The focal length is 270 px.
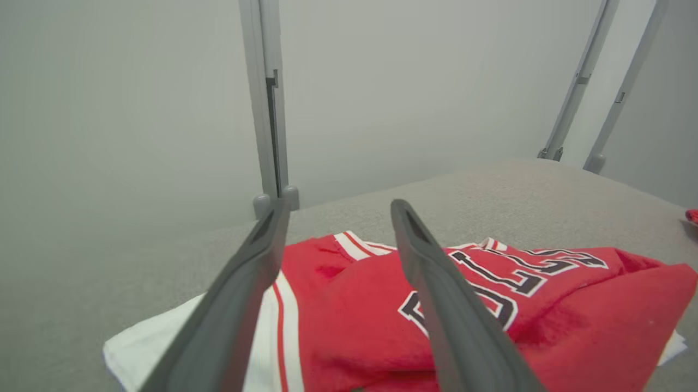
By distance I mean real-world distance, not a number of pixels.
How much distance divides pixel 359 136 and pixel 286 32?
280mm

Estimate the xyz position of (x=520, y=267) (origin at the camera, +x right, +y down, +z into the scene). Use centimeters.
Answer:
(12.5, 5.7, 19.1)

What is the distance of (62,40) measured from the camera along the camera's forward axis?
360 millimetres

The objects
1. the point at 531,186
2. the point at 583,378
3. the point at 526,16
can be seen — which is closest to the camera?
the point at 583,378

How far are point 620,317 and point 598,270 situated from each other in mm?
42

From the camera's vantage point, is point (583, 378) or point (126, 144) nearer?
point (583, 378)

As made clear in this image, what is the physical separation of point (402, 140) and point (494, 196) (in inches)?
15.52

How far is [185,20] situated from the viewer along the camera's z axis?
1.368ft

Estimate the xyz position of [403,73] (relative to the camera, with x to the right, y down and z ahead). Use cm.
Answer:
(13.4, -27.7, 64.2)

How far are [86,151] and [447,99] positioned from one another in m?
0.795

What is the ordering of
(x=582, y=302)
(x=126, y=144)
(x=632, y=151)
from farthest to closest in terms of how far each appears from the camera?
(x=632, y=151) > (x=126, y=144) > (x=582, y=302)

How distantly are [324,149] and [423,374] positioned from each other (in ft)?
1.780

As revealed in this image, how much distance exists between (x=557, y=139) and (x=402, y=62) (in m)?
0.823

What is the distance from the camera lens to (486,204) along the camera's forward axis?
350 millimetres

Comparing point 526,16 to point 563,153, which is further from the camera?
point 563,153

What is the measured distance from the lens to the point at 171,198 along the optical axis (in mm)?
528

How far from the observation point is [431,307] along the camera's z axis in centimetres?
7.2

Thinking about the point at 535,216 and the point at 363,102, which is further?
the point at 363,102

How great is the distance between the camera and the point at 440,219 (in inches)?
12.64

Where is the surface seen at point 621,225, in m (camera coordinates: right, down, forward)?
(0.344, 0.046, 0.321)

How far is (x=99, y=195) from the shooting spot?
1.543 ft

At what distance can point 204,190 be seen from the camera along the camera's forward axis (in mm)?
551

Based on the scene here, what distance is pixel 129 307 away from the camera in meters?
0.217
